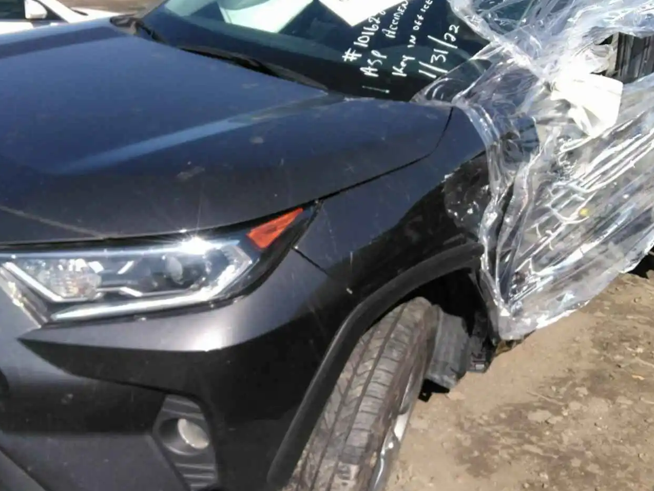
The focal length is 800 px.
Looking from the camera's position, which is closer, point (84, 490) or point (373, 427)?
point (84, 490)

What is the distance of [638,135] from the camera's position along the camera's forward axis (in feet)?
10.2

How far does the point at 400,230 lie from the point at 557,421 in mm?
1537

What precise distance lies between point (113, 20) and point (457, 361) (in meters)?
1.89

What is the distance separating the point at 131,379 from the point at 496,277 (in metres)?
1.30

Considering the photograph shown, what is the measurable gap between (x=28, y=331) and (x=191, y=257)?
356 millimetres

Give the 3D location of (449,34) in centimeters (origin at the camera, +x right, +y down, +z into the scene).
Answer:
(40, -70, 267)

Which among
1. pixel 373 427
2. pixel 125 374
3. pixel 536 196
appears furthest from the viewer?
pixel 536 196

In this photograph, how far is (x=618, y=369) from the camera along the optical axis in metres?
3.53

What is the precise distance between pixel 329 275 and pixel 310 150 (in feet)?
1.04

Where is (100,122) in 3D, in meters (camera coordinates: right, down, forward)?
(-0.56, -0.31, 1.95)

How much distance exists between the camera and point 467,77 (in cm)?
248

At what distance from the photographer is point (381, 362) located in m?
2.12

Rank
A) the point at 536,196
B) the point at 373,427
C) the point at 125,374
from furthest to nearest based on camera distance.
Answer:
the point at 536,196
the point at 373,427
the point at 125,374

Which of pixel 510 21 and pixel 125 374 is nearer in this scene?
pixel 125 374

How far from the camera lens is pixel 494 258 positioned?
2.45m

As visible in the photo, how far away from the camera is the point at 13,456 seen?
1.60 meters

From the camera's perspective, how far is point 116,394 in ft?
5.19

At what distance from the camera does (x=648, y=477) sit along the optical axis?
281 cm

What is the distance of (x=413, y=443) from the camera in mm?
2863

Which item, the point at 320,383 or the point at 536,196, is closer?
the point at 320,383

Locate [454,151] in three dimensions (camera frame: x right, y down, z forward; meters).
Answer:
(0.34, -0.25, 2.13)

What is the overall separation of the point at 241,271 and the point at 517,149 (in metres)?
1.11
